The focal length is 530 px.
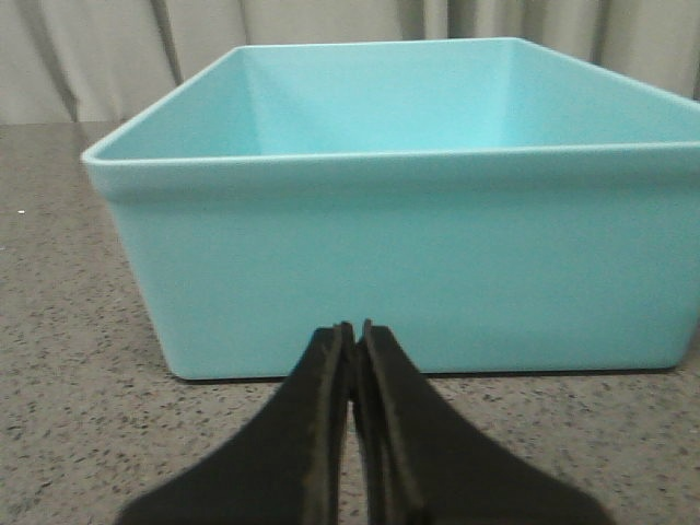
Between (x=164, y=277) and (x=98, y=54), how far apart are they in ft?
1.753

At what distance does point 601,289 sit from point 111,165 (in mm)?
179

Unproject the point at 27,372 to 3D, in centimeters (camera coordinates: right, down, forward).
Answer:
(-14.3, 5.9, 23.9)

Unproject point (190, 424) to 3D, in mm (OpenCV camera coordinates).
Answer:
(-62, 72, 208)

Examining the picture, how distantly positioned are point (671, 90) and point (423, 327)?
0.621 metres

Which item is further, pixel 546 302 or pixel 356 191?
pixel 546 302

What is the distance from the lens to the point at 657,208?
0.186 m

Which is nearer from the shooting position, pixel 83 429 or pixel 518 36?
pixel 83 429

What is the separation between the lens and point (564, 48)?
0.641 m

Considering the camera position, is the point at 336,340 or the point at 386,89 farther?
the point at 386,89

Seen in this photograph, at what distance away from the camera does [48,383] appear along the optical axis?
0.233m

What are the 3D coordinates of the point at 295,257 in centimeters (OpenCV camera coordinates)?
(-2.0, 0.7, 19.3)

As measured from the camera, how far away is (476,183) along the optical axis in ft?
0.589

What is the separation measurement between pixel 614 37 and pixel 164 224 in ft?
2.137

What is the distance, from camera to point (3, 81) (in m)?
0.633

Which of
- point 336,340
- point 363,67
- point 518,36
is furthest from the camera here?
point 518,36

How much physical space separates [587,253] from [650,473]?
0.253ft

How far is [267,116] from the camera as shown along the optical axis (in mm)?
468

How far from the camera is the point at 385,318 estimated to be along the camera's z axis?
8.23 inches

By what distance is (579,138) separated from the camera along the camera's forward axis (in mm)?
334

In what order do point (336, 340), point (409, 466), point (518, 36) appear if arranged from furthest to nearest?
point (518, 36), point (336, 340), point (409, 466)

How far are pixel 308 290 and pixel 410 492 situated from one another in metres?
0.141

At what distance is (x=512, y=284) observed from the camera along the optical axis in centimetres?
20.1
